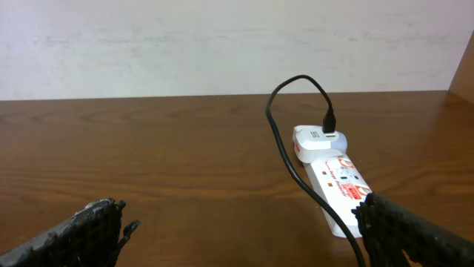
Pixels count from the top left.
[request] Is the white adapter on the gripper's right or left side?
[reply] right
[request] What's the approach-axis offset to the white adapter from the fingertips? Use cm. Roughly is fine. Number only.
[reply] 18
